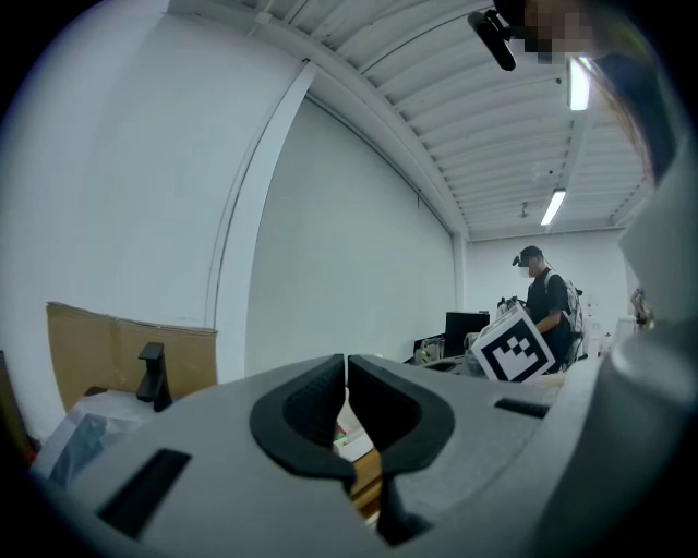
From the camera, how far is the spot at pixel x=444, y=308?
1. 24 in 2. 63 in 3. 39 in 4. 104 in
Answer: 4
From the camera, how far is the spot at pixel x=467, y=346?
1. 7 in 2. 5 in 3. 15 in 4. 10 in
Answer: 1
From the camera, how far is the spot at pixel x=419, y=131?
1. 59 in 2. 251 in 3. 29 in 4. 122 in
Answer: 1
From the camera, how far is the spot at pixel x=316, y=185?
1. 37 in 2. 115 in 3. 65 in
Answer: 1
From the camera, how far is the spot at pixel x=292, y=241?
1. 139 in 2. 86 in 3. 33 in 4. 53 in
Answer: 3
